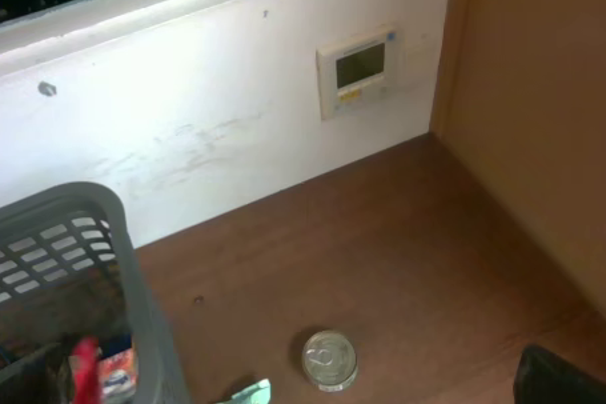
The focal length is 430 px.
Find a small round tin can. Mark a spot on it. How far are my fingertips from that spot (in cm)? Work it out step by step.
Where the fingertips would meet: pixel (296, 366), depth ~ 9.5 cm
Small round tin can: pixel (329, 350), depth ~ 58.9 cm
Forward = object depth - fingertip depth = 58.9 - 9.5 = 49.4 cm
Right of the fingertips ~ 4.4 cm
Down from the fingertips ~ 15.9 cm
Straight-line distance = sqrt(forward**2 + right**2 + down**2) = sqrt(49.4**2 + 4.4**2 + 15.9**2) = 52.1 cm
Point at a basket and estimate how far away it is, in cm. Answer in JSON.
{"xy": [29, 274], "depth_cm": 52.6}
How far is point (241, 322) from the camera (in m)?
0.66
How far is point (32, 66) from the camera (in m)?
0.47
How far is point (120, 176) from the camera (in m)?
0.64
